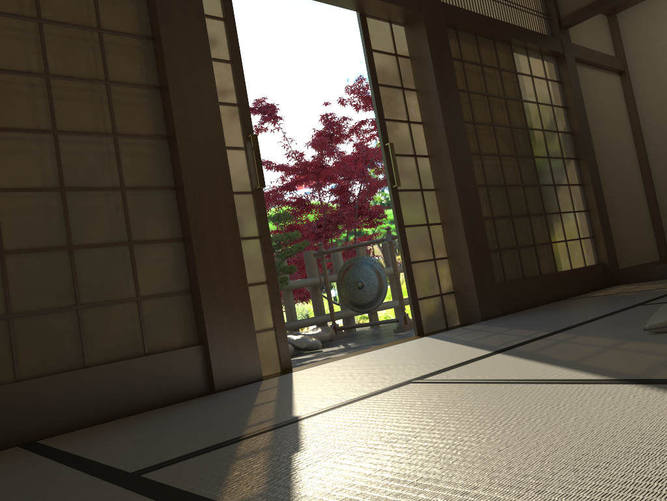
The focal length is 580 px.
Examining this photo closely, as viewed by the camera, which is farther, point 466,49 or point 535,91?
point 535,91

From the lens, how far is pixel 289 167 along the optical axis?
25.8 feet

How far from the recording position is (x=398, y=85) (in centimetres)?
413

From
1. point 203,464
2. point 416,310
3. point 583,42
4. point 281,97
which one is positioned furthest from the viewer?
point 281,97

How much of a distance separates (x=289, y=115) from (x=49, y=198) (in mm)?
8695

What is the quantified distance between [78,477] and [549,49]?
5247mm

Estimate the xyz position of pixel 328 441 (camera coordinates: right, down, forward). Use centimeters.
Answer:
(-1, 45, 135)

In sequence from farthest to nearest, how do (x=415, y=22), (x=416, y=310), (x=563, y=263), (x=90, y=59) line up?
(x=563, y=263), (x=415, y=22), (x=416, y=310), (x=90, y=59)

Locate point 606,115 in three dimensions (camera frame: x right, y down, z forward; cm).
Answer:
(283, -140, 599)

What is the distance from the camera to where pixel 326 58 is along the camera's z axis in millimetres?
11135

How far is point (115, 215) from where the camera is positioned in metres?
2.56

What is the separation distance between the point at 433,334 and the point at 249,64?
8.38 m

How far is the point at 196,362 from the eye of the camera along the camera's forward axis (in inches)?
104

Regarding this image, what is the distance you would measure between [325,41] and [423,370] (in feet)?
32.9

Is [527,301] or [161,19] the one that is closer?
[161,19]

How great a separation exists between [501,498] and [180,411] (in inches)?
64.5

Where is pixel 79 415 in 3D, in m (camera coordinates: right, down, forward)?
(-1.01, 0.65, 2.28)

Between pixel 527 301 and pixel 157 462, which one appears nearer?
pixel 157 462

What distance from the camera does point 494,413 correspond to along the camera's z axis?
4.44ft

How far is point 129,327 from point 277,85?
8.93m

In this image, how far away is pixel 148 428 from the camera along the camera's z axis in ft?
6.42

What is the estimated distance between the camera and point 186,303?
270 centimetres

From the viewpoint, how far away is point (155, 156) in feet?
8.96
